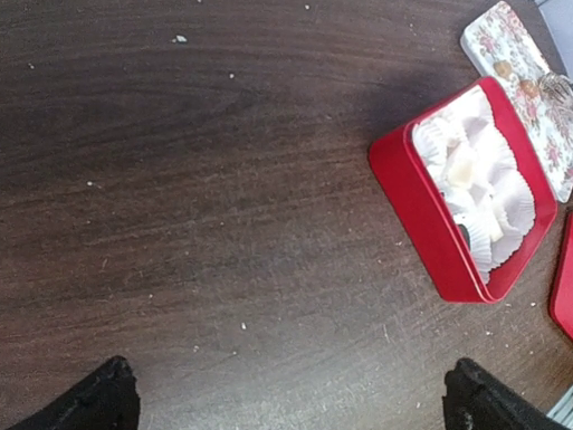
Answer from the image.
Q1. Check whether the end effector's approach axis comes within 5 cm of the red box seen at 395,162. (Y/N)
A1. N.

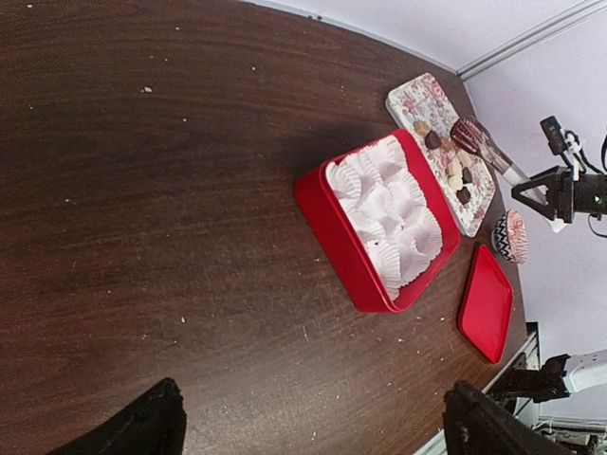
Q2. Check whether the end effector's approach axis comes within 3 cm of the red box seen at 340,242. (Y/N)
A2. N.

